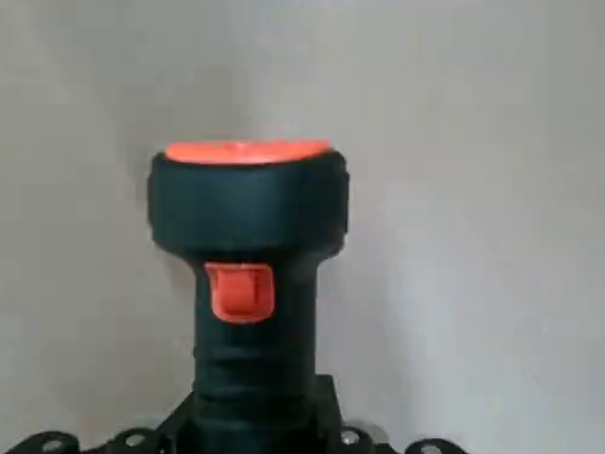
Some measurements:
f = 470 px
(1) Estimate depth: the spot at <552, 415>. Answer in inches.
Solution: 13.9 inches
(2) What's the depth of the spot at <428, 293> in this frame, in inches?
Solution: 12.5 inches
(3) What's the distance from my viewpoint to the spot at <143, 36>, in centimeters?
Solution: 26.1 centimeters
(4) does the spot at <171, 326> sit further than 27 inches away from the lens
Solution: no
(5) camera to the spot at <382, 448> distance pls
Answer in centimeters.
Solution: 11.1 centimeters
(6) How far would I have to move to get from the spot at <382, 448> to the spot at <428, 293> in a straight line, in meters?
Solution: 0.216 meters
